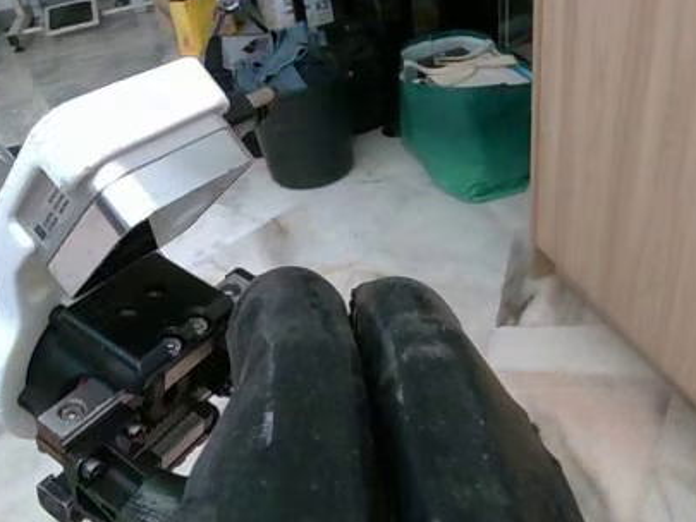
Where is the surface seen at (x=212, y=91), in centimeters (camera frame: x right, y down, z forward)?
(-2.8, -3.5, 14.4)

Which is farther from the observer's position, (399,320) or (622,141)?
(622,141)

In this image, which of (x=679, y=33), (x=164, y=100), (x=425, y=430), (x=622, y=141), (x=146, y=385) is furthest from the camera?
(x=622, y=141)

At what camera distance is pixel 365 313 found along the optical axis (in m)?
0.09

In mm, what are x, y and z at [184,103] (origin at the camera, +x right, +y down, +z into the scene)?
(-33, -31, 140)

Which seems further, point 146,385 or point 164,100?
point 146,385

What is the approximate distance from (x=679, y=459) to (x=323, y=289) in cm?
107.7

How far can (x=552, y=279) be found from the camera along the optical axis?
1355mm

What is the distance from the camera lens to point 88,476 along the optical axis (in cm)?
16.0

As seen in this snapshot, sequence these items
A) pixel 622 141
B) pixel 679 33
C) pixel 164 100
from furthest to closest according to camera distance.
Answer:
pixel 622 141, pixel 679 33, pixel 164 100

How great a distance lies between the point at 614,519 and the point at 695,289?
332mm

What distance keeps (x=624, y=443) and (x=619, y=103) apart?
49.6 cm

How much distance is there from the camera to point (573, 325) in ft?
4.10

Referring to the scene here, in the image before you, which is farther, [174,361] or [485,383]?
[174,361]

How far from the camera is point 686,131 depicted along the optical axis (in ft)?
2.78

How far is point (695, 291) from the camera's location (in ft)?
2.99

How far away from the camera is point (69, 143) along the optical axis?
5.10 inches

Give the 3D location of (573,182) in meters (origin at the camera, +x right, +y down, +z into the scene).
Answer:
(0.358, -0.124, 1.126)

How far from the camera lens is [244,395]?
6.7cm

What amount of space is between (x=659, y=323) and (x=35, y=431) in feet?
3.21

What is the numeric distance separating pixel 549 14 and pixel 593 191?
0.893 feet

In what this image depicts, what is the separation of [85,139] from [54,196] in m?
0.01

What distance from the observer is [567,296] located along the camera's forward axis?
4.299 feet
